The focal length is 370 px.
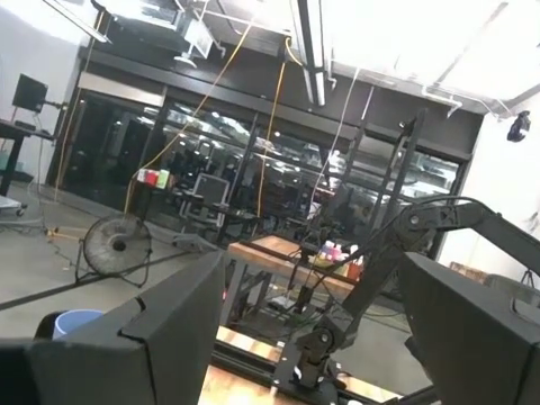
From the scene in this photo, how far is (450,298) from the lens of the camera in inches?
3.09

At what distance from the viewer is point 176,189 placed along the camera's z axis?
4404 millimetres

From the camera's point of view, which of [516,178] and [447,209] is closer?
[447,209]

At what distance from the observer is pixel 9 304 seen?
91.95 inches

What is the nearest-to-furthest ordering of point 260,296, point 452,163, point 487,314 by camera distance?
point 487,314 → point 260,296 → point 452,163

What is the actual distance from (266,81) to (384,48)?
166.8cm

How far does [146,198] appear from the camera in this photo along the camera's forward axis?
14.763 ft

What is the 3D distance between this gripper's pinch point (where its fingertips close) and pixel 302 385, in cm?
65.5

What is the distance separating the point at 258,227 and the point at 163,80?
2499 millimetres

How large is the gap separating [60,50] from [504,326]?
590.6cm

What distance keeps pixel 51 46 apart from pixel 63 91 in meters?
0.556

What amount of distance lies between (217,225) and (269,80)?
2072mm

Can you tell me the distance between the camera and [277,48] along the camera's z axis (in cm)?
480.0

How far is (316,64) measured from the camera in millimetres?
3081

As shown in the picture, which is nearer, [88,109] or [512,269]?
[512,269]

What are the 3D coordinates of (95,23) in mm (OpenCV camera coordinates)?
(-2356, -2422, 5007)

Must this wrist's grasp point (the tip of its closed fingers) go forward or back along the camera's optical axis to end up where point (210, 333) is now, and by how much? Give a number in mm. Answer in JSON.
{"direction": "back", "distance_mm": 19}

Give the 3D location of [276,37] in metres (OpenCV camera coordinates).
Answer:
(0.083, -2.105, 4.663)

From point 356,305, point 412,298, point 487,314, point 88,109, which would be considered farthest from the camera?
point 88,109

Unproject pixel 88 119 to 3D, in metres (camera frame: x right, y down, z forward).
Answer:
(-2.530, -1.154, 5.185)

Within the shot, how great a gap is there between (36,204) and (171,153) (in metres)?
1.760

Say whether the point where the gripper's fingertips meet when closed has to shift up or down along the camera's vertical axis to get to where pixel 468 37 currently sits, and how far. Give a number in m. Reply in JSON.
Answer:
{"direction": "up", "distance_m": 1.527}

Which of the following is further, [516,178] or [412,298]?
[516,178]

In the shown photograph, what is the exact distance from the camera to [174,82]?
5.124 m

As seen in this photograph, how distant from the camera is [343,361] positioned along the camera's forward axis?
2826mm

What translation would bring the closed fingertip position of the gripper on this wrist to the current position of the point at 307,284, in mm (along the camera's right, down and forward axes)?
(180, 398, 1755)

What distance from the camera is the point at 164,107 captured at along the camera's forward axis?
5.125 meters
